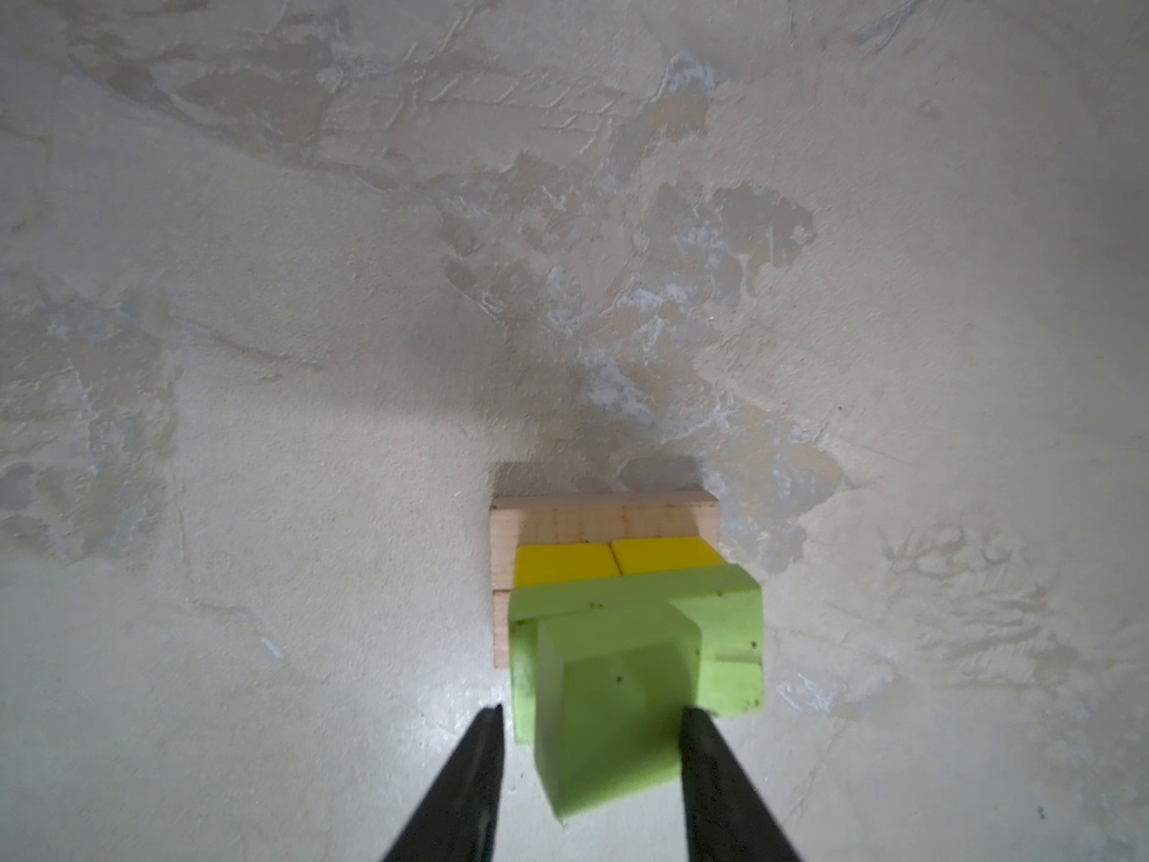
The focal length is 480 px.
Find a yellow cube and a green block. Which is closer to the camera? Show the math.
Yellow cube: at (642, 554), depth: about 14.3 cm
Green block: at (617, 672), depth: about 9.1 cm
Depths: 9.1 < 14.3
Closer: green block
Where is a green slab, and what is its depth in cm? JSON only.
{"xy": [718, 597], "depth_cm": 11.2}
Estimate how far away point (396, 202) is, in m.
0.154
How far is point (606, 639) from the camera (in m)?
0.096
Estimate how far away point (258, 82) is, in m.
0.147
